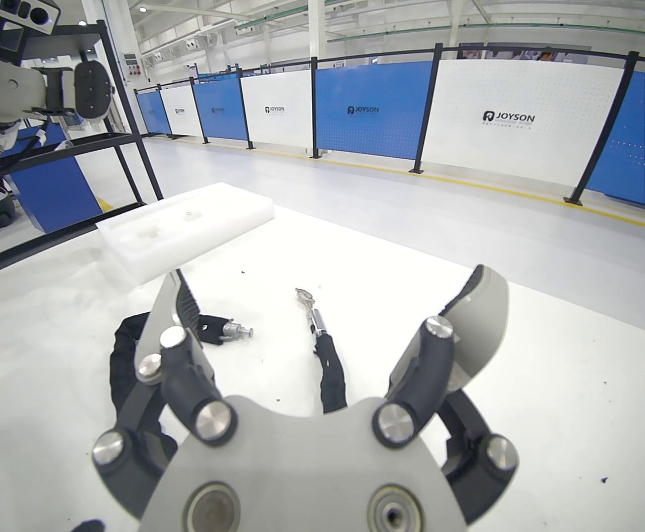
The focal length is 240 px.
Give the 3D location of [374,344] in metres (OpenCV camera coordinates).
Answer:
(0.075, 0.103, 0.285)

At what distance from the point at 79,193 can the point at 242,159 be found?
2.151m

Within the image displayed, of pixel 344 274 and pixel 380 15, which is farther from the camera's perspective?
pixel 380 15

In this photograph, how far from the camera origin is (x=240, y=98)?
349.9cm

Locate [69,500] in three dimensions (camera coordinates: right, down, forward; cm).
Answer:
(-19.3, 19.4, 16.6)

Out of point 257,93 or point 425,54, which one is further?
point 257,93

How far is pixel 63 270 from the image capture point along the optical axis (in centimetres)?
42.1

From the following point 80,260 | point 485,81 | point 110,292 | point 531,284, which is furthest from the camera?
point 485,81

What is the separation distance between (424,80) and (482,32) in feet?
7.966

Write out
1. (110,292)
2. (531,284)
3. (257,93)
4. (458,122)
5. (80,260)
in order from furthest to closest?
(257,93) > (458,122) > (531,284) > (80,260) > (110,292)

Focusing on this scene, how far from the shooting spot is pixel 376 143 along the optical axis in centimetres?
278.6

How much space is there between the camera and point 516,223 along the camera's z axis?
5.541ft

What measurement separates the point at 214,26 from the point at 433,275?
619.0 centimetres

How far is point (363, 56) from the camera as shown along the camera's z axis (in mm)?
2476

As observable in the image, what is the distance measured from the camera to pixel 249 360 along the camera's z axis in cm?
27.3

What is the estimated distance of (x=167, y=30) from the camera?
4387mm

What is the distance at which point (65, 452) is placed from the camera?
0.195 metres

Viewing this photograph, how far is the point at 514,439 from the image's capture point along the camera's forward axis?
19.5 centimetres

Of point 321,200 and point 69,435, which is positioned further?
point 321,200

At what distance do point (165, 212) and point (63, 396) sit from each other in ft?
1.249

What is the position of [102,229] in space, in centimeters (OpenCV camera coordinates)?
(-39.3, -5.4, 44.5)

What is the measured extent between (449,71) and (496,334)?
2.918 meters

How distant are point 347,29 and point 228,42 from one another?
2347 mm
